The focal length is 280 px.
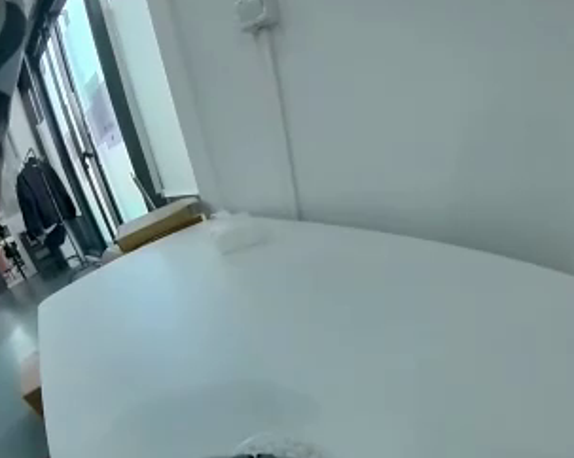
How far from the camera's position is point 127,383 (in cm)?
24.9

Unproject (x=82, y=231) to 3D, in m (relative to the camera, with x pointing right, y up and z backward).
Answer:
(-2.298, 0.093, -2.857)

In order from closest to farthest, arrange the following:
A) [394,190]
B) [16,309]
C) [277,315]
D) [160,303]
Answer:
[277,315] < [160,303] < [394,190] < [16,309]

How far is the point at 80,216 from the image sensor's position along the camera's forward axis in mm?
2748

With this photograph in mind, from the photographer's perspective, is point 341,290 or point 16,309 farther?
point 16,309

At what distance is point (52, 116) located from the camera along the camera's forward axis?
2.327 m

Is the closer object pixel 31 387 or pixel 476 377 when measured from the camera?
pixel 476 377

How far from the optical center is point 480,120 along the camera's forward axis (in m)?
0.436

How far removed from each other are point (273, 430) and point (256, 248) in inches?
16.07

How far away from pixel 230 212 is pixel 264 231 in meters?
0.279

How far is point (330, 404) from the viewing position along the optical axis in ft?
0.662

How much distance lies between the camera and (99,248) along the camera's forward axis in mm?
2826

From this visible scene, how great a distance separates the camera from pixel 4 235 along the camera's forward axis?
273.5 centimetres

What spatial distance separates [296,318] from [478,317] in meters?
0.211

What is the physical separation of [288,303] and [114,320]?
0.921ft

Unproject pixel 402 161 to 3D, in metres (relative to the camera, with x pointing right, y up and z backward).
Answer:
(0.215, 0.132, -0.542)

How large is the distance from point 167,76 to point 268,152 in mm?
418

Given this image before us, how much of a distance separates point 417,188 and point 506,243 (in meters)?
0.188

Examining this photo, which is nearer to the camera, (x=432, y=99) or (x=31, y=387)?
(x=432, y=99)

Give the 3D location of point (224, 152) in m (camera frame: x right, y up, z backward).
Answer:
(-0.173, 0.222, -0.827)

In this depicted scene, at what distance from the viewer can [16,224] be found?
2.831 meters

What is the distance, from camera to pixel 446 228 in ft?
1.709

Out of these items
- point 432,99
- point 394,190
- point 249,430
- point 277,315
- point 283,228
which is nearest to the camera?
point 249,430
